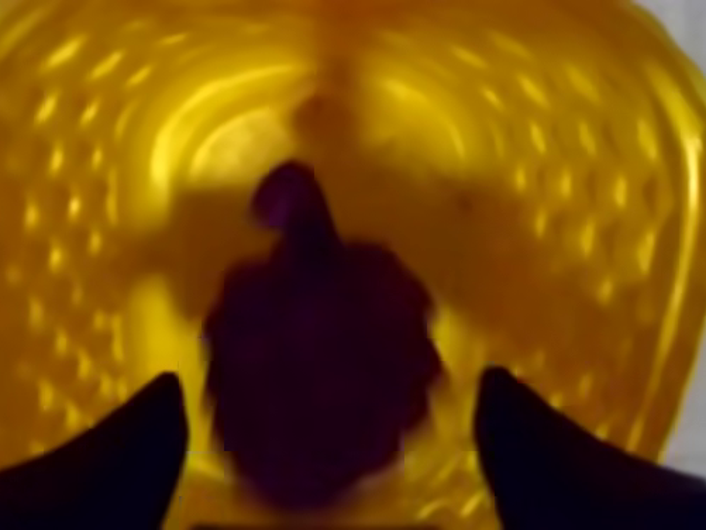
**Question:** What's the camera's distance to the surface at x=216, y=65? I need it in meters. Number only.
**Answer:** 0.186

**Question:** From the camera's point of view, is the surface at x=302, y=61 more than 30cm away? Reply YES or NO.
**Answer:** NO

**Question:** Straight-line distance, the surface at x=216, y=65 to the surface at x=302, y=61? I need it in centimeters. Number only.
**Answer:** 3.2

